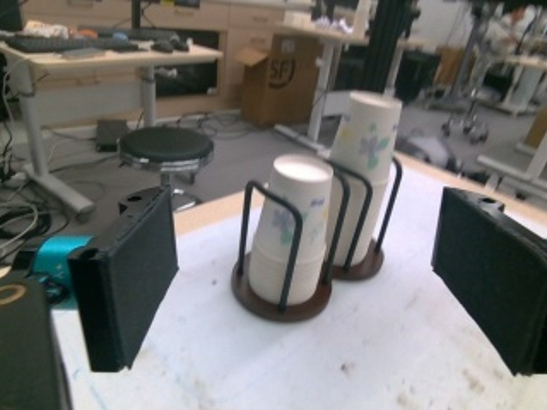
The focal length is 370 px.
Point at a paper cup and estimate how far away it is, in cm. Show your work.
Position in the image: (363, 146)
Endpoints: (339, 126), (393, 143)
Size in the image = √((393 - 339)² + (143 - 126)²) = 57 px
True size ≈ 5.6 cm
Distance = focal length · true size / size in the image = 370 · 5.6 / 57 = 36.4 cm
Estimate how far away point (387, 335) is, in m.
0.359
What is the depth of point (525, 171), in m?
2.544
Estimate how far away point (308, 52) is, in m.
2.638
